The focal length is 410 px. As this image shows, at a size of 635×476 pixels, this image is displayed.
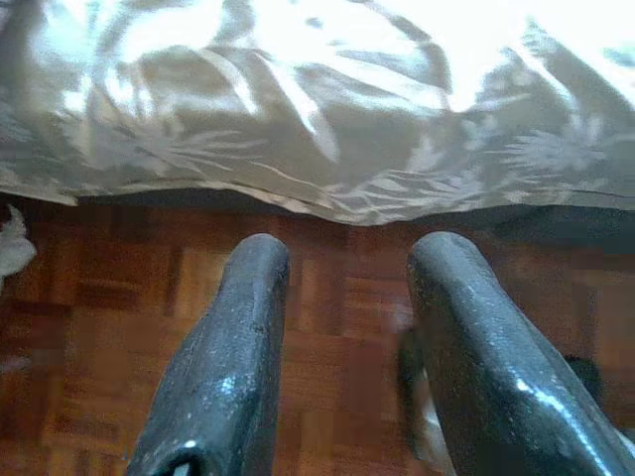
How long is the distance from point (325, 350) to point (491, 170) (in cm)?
47.8

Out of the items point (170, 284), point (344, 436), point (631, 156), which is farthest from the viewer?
point (170, 284)

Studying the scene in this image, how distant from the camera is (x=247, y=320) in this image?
0.065 meters

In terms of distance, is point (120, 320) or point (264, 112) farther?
point (120, 320)

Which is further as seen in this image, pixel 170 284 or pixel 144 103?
pixel 170 284

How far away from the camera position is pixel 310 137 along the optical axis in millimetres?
337

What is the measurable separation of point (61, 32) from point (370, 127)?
0.911 ft

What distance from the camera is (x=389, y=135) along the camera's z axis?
0.322 m

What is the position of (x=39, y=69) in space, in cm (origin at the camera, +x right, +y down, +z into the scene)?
(-24.2, -14.6, 34.2)

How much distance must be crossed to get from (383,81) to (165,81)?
0.596ft

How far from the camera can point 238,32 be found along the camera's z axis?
0.310 meters

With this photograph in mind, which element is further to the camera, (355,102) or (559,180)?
(559,180)

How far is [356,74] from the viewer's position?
11.93 inches

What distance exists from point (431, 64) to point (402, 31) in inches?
1.31

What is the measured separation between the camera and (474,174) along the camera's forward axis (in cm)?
36.0

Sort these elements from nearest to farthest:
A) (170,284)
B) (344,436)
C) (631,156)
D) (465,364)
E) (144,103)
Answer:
(465,364) → (631,156) → (144,103) → (344,436) → (170,284)

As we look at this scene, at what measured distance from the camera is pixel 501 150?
0.324 meters

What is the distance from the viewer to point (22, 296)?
2.814 feet

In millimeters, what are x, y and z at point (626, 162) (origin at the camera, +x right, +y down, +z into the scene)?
(244, -61, 312)

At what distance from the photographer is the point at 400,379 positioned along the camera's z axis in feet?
2.283

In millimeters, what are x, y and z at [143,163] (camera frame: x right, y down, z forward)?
(-180, -78, 407)

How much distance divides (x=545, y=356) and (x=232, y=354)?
0.047 meters

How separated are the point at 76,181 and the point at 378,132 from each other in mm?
354
